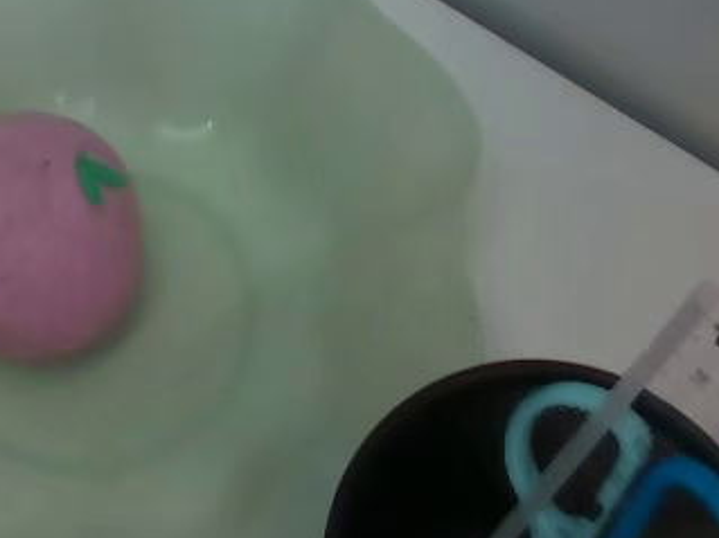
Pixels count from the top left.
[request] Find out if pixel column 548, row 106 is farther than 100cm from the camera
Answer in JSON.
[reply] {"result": false}
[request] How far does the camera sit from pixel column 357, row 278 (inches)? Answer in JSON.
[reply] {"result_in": 14.7}
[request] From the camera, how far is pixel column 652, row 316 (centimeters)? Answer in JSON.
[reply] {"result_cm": 39.1}
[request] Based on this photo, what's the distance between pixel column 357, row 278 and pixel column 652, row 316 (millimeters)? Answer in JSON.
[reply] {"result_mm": 84}
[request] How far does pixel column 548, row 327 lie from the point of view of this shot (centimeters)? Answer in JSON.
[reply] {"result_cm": 38.9}
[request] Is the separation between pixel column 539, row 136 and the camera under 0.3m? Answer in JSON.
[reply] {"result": false}
